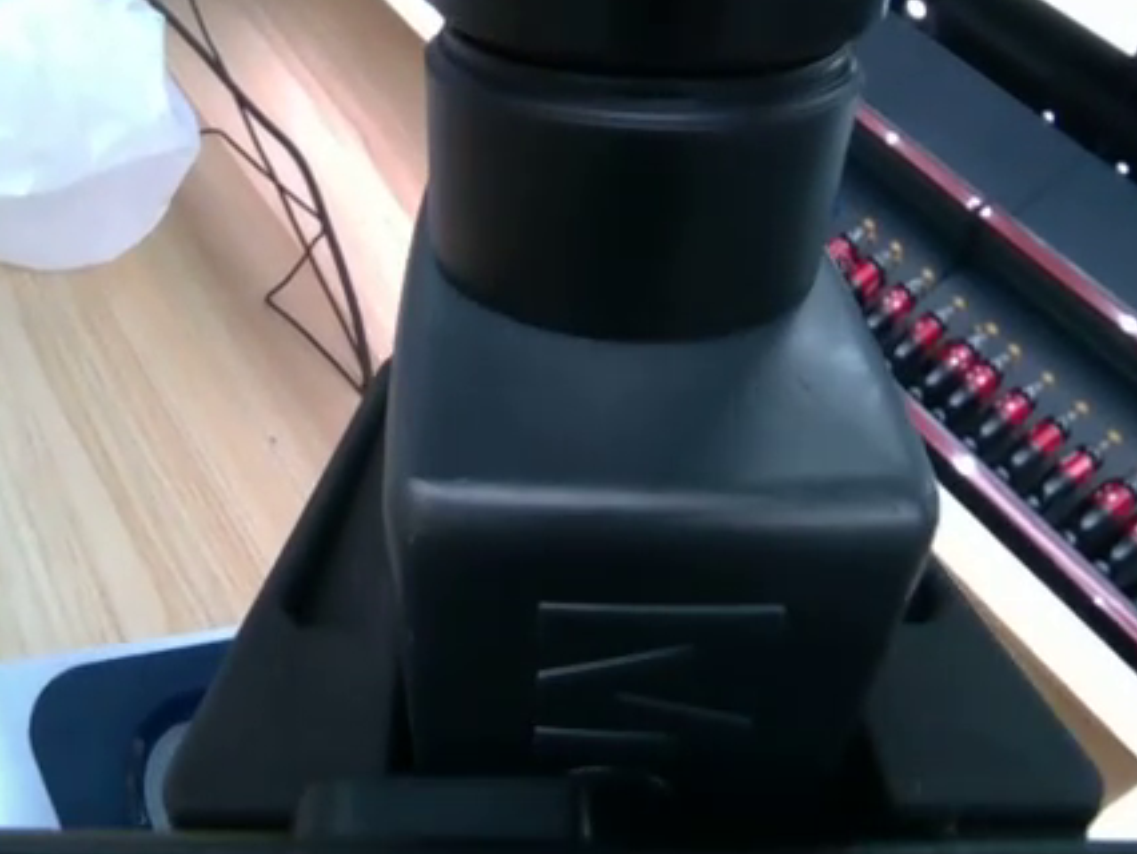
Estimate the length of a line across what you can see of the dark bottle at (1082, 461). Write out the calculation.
Actual span ≈ 20.6 cm
Edges: (1035, 509), (1114, 430)
Span in the image = √((1114 - 1035)² + (509 - 430)²) = 112 px
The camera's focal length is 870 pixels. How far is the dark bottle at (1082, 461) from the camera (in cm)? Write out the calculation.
Distance = focal length · actual span / span in the image = 870 · 20.6 / 112 = 160.0 cm
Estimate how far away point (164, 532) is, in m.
0.251
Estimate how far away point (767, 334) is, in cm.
6.2
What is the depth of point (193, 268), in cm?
41.9
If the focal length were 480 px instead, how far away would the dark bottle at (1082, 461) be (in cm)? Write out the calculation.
Distance = focal length · actual span / span in the image = 480 · 20.6 / 112 = 88.3 cm
